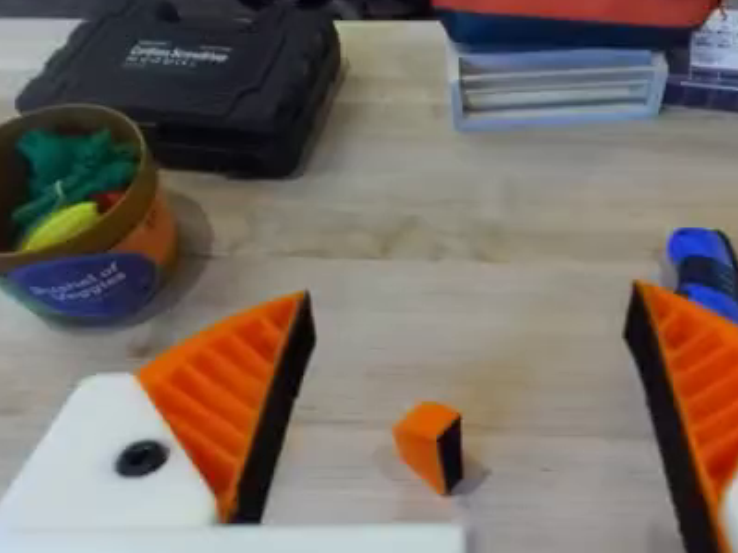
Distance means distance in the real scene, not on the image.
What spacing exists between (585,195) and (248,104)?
0.279 meters

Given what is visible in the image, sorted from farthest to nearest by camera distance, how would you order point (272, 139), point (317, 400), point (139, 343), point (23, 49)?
point (23, 49), point (272, 139), point (139, 343), point (317, 400)

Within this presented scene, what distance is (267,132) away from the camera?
543 mm

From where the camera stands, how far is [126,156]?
1.604 ft

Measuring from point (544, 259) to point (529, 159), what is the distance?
0.352 feet

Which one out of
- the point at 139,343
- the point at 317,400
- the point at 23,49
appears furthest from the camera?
the point at 23,49

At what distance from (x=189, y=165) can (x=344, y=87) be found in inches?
6.33

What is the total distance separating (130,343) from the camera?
1.663 ft

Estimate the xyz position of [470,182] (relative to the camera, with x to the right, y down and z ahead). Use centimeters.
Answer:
(8.5, -7.8, 55.5)

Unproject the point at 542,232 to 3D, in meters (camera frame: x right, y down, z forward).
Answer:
(0.135, -0.035, 0.514)

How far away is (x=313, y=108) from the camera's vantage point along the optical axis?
23.37 inches

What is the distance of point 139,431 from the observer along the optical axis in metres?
0.130

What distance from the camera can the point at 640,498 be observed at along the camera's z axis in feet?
1.269

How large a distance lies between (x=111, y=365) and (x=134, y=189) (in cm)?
12.8

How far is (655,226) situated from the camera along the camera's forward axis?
50.3cm

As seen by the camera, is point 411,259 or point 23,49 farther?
point 23,49

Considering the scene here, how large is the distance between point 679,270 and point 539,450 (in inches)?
6.39

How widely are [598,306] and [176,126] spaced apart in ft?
1.182

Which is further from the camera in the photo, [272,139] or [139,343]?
[272,139]

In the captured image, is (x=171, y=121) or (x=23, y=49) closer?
(x=171, y=121)

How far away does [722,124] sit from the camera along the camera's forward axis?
1.823ft

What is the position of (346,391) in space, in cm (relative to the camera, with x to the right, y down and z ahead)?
(-1.4, 7.7, 45.9)

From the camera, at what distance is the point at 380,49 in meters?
0.676
